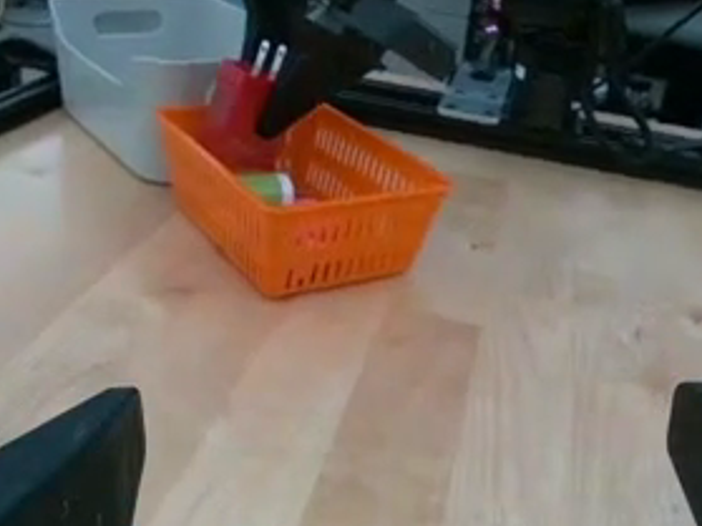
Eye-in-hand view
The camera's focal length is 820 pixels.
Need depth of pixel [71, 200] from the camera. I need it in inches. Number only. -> 19.0
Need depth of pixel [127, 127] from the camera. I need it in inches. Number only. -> 20.0
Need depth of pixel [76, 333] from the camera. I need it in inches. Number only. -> 14.2
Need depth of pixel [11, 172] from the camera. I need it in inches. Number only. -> 19.9
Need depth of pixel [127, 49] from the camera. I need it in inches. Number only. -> 25.1
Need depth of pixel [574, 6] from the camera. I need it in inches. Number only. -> 24.0
